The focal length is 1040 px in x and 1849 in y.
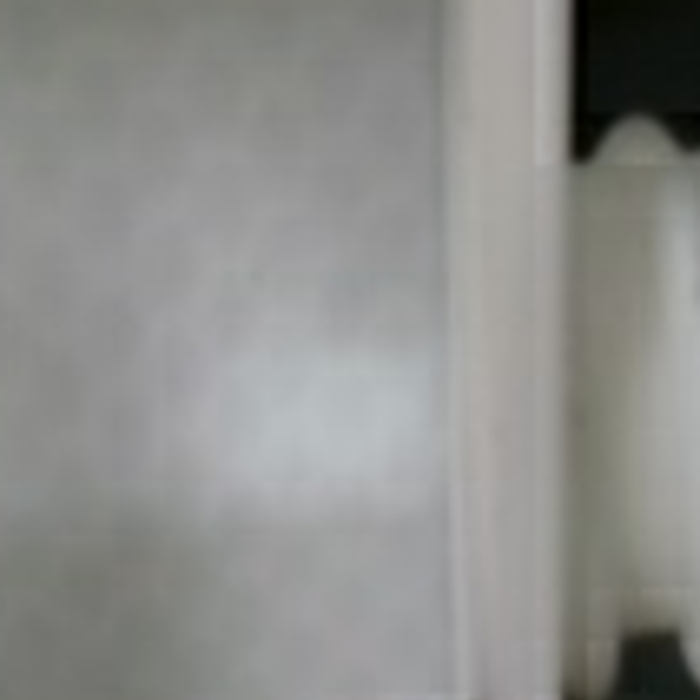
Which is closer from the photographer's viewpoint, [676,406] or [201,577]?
[676,406]

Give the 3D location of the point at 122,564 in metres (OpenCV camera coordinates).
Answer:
(-0.024, 0.013, 0.115)

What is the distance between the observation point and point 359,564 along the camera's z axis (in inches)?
4.54

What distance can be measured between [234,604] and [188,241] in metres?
0.02

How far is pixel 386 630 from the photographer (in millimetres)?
117

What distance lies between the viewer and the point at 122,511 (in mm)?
113

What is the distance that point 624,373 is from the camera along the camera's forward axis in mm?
61

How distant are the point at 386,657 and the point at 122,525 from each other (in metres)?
0.03

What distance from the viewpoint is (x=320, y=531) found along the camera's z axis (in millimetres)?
114

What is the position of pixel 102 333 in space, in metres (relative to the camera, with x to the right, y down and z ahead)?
(-0.025, -0.001, 0.108)

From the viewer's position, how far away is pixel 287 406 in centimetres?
11.1

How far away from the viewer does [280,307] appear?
0.355ft

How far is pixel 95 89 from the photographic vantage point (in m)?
0.10

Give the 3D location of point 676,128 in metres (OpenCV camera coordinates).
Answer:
(0.034, -0.013, 0.106)

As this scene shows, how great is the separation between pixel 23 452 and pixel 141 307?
0.01m

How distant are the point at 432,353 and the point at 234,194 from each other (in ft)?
0.07

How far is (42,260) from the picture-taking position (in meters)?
0.11

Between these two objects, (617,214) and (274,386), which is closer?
(617,214)

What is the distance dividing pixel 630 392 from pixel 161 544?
0.216ft

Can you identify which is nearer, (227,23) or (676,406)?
(676,406)
